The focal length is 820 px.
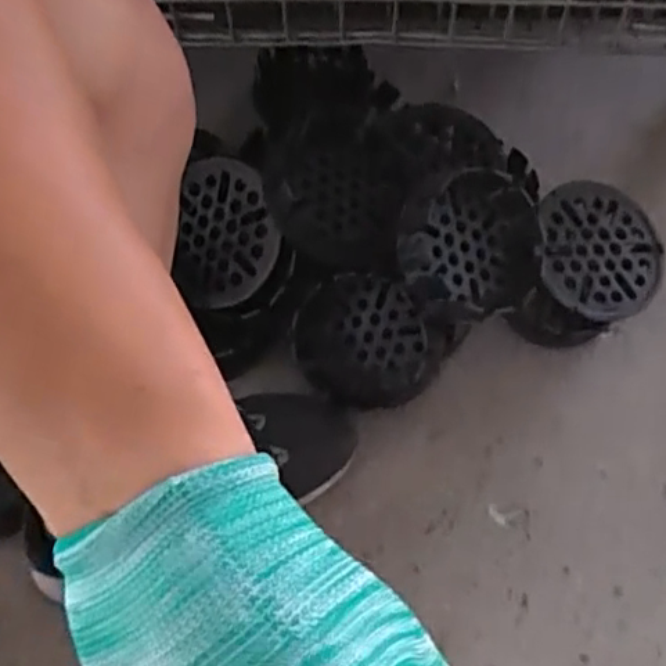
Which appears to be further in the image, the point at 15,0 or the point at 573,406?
the point at 573,406

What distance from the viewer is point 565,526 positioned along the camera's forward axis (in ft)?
2.319

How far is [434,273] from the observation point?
27.06 inches

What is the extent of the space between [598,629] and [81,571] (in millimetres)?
559

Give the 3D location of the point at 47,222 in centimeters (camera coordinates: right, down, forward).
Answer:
(-8.0, -3.1, 23.0)

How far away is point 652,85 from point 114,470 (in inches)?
29.41

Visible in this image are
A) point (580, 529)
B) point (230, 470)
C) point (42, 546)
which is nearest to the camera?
point (230, 470)

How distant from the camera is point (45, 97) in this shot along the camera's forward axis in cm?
24.6

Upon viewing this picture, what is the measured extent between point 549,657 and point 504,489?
0.139 metres

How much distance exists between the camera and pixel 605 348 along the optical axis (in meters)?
0.769

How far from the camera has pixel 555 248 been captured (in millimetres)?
737

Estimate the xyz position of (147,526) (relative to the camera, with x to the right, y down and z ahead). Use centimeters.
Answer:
(-4.7, 4.9, 20.8)

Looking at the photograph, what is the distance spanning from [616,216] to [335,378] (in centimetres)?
30.2

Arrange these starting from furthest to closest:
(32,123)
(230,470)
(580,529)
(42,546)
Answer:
(580,529), (42,546), (32,123), (230,470)

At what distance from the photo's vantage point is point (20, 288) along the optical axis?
0.223 meters

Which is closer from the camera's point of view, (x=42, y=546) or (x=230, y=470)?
(x=230, y=470)

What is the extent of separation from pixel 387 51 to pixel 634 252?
0.328 meters

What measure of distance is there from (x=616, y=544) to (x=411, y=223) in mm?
328

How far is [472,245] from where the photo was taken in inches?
27.99

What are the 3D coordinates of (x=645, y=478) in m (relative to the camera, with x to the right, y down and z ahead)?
(0.279, 0.130, 0.723)

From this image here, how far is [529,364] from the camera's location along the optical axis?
2.521 ft

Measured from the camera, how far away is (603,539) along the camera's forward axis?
0.702m
